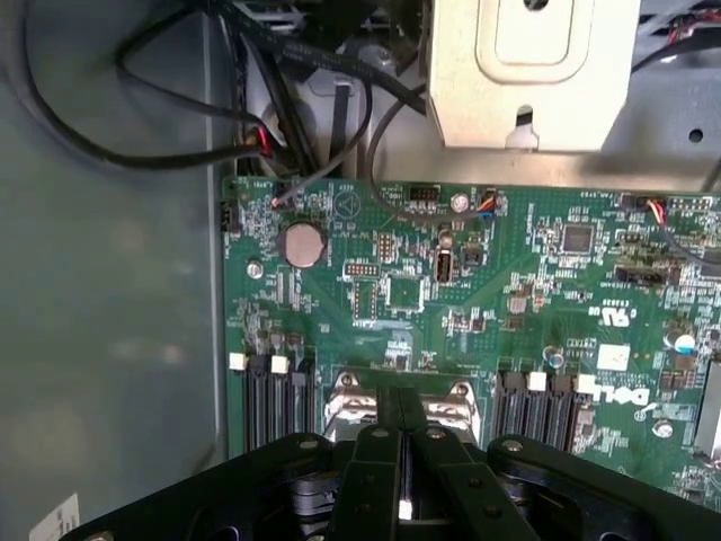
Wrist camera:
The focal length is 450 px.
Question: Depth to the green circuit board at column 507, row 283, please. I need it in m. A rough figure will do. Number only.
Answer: 0.20

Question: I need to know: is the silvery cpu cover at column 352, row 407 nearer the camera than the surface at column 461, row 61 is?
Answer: No.

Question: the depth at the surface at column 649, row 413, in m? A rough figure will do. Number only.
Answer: 0.20

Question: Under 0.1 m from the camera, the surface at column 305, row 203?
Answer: No.

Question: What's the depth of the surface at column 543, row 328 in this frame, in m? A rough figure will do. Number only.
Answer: 0.20

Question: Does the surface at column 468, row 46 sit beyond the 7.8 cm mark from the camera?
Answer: Yes.

